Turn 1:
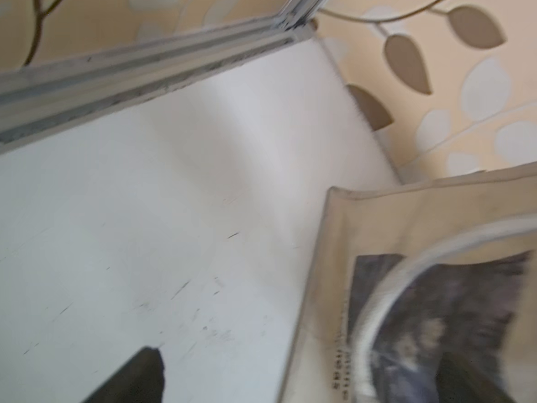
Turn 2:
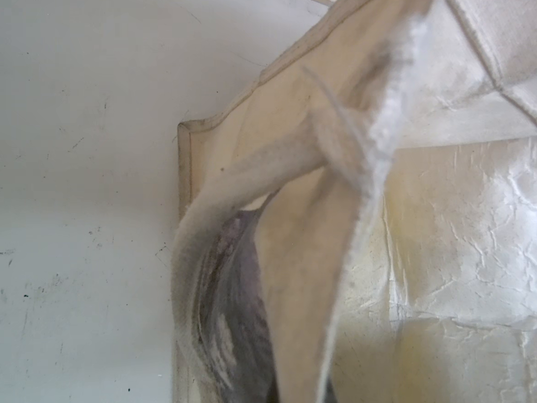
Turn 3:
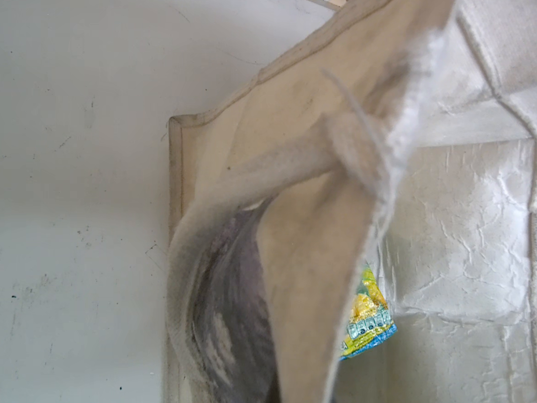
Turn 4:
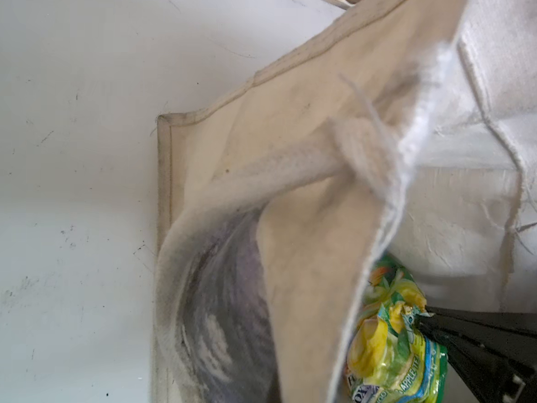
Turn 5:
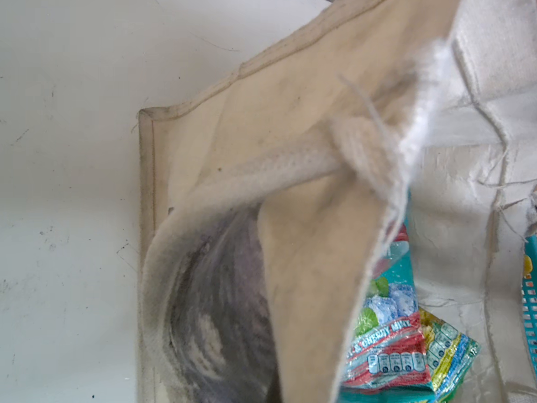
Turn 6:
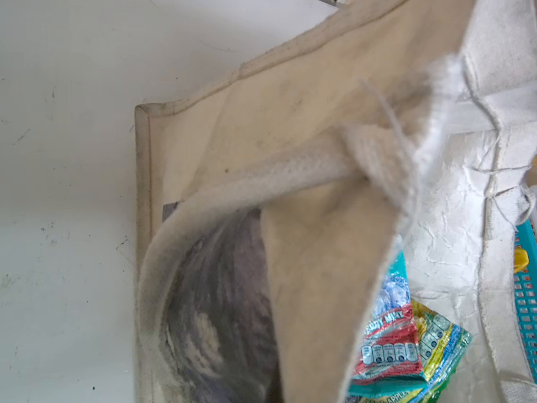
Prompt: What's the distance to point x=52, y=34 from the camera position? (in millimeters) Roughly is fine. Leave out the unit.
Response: 336

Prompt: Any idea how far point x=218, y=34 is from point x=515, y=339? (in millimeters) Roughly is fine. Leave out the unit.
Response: 462

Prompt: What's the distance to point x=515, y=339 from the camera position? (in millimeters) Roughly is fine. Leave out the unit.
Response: 245

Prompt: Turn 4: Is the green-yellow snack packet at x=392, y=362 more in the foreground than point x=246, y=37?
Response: Yes

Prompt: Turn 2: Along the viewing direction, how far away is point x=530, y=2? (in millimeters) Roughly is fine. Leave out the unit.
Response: 103

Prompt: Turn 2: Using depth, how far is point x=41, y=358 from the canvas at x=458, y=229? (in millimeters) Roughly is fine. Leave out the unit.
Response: 353

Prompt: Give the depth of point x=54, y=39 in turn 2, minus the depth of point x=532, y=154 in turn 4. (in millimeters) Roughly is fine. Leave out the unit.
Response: 166

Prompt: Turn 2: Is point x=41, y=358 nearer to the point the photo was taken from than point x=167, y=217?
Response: Yes

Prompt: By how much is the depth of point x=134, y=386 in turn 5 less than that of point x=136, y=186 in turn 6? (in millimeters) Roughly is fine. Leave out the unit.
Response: 48

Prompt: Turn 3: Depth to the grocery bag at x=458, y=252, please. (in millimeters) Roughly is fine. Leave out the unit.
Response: 255

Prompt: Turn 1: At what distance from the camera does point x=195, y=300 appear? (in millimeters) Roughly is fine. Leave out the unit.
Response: 276

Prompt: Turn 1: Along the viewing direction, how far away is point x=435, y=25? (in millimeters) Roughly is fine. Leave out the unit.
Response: 436

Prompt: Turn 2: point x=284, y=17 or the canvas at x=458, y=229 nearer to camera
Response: canvas at x=458, y=229

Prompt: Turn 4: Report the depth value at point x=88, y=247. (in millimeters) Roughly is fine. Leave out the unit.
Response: 290

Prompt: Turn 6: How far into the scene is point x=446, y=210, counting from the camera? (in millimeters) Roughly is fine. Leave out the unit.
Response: 231

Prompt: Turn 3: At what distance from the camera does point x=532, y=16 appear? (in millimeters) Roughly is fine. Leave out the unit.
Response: 105

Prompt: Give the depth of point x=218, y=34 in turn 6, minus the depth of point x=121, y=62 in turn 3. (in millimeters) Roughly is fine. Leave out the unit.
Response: 55

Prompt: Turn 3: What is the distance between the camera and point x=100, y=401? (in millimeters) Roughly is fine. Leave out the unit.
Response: 273

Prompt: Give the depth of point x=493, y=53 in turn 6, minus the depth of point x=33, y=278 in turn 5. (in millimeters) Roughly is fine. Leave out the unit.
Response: -154

